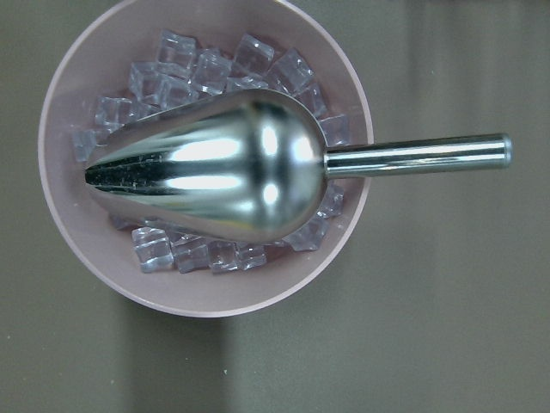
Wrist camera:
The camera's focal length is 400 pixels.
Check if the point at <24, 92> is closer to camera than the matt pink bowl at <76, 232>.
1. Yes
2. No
2.
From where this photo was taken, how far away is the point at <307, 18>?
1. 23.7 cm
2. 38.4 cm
1.
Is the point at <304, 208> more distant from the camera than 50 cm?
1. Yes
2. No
2.
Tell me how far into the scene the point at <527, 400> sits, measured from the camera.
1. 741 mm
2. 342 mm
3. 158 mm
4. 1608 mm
2.
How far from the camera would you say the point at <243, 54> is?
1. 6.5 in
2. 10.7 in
2.
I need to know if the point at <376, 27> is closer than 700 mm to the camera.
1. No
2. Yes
2.
